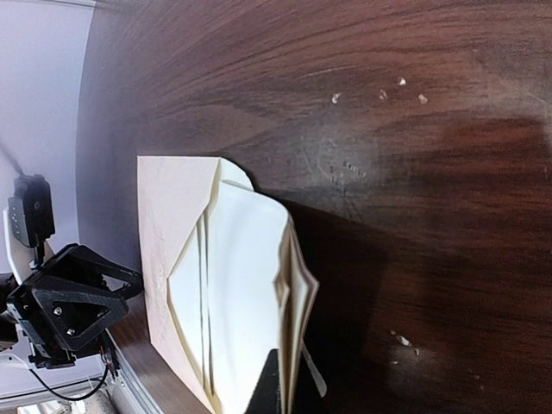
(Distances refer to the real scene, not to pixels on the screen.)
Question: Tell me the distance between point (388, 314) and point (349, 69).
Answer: 0.073 metres

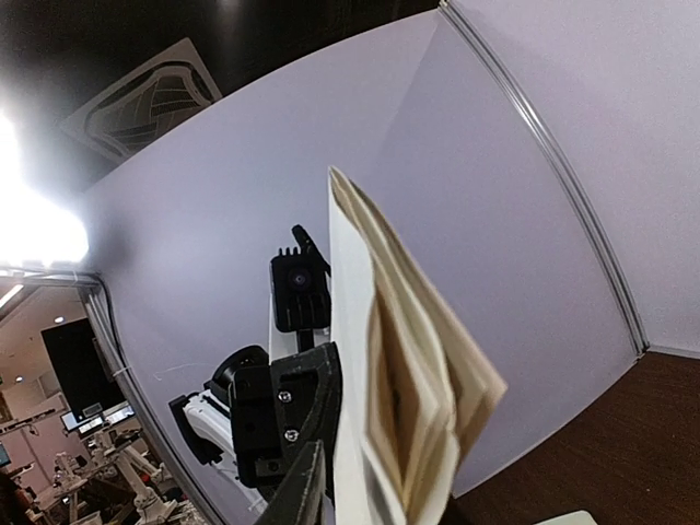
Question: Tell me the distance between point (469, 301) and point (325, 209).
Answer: 0.322 metres

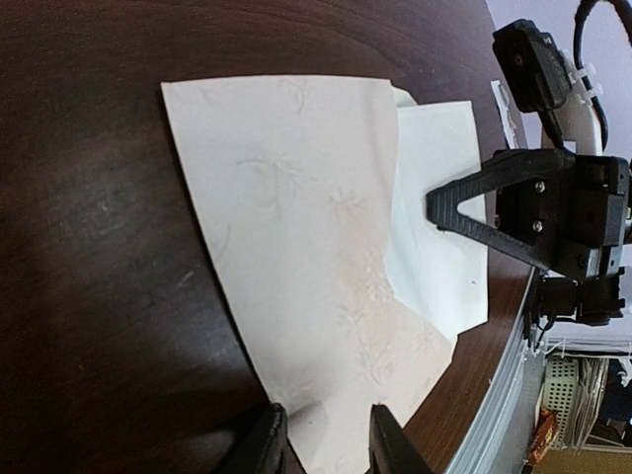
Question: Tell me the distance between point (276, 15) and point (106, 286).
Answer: 0.105 metres

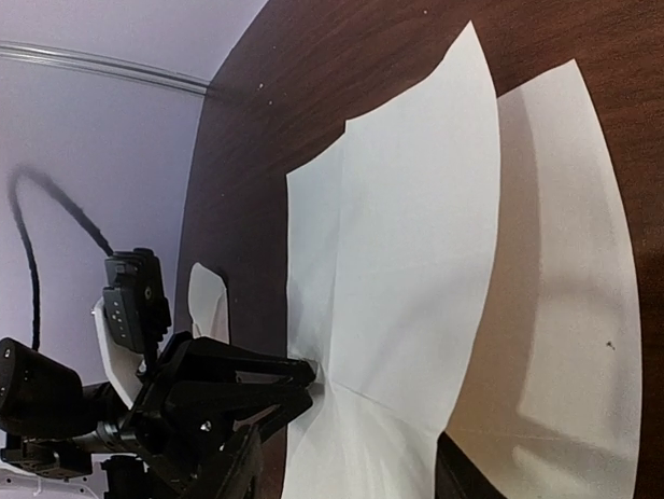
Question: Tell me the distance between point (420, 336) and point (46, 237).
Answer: 0.717 metres

